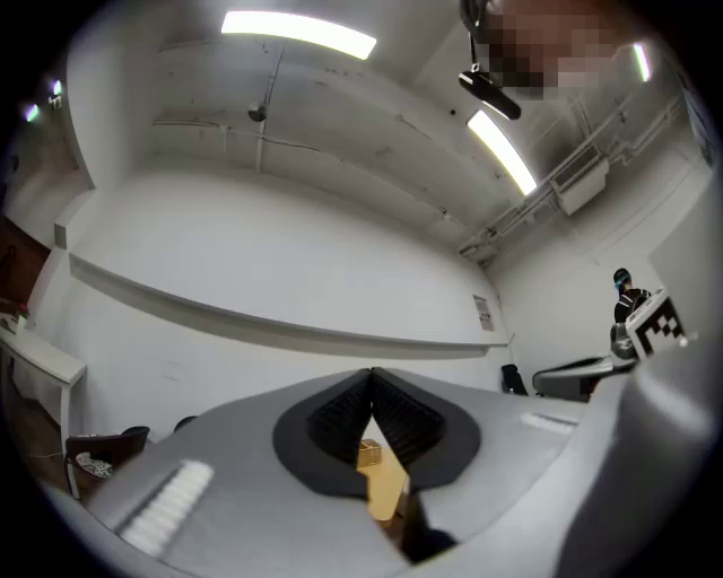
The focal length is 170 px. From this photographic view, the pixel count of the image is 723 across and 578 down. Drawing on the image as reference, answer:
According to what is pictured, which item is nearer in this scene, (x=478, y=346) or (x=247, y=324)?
(x=247, y=324)

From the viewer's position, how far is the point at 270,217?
1338mm

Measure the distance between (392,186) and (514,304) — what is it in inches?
106.03

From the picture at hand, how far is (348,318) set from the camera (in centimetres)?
122.9

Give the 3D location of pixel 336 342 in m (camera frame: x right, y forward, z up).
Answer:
(-0.218, 1.270, -0.423)

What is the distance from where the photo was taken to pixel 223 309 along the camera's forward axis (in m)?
0.886

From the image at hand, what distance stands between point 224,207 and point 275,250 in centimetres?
68.1

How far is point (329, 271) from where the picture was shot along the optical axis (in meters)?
1.353

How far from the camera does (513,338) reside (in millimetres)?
2181

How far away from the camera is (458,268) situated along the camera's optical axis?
7.912 ft

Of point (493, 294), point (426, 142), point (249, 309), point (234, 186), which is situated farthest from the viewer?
point (493, 294)

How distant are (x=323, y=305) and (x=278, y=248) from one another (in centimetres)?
58.0

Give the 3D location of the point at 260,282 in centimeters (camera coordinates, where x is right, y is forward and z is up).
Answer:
(-70.7, 105.6, 3.5)

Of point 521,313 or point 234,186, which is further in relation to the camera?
point 521,313

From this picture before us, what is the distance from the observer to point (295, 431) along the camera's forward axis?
1.93 inches

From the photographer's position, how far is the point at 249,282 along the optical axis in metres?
1.020

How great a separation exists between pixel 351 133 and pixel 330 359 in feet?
7.126
